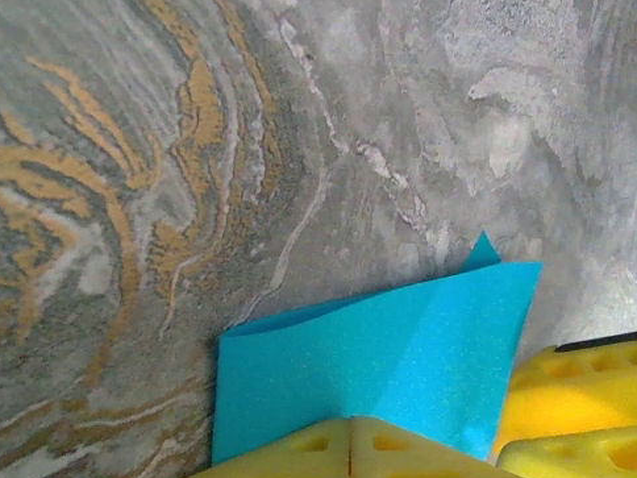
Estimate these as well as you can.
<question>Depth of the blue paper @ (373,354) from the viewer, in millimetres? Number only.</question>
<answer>94</answer>
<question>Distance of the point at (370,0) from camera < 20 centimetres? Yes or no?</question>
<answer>yes</answer>
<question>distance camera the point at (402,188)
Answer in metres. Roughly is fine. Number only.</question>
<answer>0.10</answer>
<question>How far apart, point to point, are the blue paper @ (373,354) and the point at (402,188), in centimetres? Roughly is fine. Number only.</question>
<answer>3</answer>
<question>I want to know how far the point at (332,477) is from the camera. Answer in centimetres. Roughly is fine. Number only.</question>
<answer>7</answer>
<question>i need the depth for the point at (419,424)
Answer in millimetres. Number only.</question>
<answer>113</answer>
